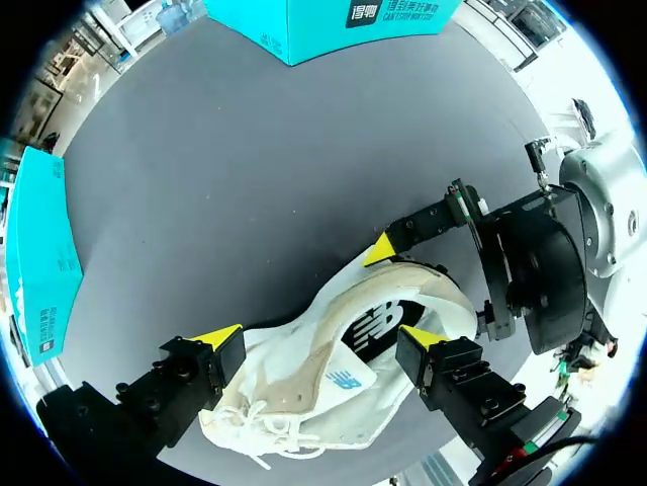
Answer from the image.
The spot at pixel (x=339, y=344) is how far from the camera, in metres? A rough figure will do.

0.12 metres

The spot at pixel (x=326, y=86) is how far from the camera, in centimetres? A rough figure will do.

20 centimetres

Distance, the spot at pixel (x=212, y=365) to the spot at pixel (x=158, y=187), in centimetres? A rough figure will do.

22 centimetres

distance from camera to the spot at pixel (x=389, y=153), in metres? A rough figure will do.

0.21 metres

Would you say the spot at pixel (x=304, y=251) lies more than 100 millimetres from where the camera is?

yes

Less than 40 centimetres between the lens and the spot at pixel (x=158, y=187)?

yes

